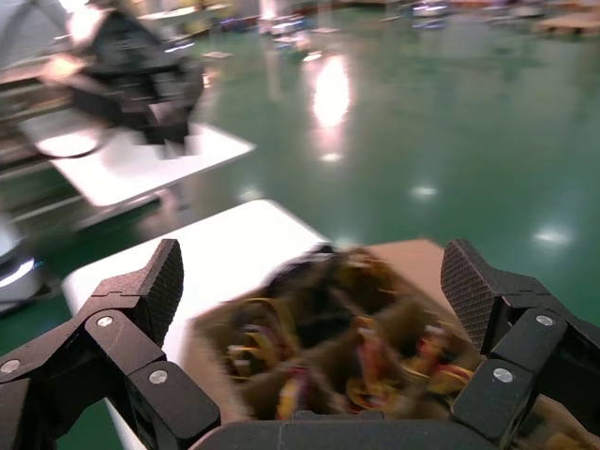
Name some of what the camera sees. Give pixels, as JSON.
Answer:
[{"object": "white platform", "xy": [166, 164]}]

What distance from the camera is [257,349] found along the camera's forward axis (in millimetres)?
426

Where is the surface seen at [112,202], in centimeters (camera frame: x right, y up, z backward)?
(-58.4, 7.2, -125.2)

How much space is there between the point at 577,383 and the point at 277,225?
3.288 feet

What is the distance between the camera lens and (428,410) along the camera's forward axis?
394 millimetres

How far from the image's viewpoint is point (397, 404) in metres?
0.39

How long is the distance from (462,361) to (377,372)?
9.3 centimetres

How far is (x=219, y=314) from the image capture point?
47.8 centimetres

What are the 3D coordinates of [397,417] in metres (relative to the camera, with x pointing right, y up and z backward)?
(0.091, -0.180, -0.382)

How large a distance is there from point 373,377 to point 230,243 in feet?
2.23

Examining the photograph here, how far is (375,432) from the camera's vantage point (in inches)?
2.49

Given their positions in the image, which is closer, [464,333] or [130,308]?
[130,308]

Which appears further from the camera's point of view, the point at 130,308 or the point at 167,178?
the point at 167,178

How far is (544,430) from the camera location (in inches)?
14.00

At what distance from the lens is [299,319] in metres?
0.52

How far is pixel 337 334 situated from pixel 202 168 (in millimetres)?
1096

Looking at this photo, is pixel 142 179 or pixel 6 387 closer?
pixel 6 387

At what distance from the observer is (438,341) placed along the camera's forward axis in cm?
41.7
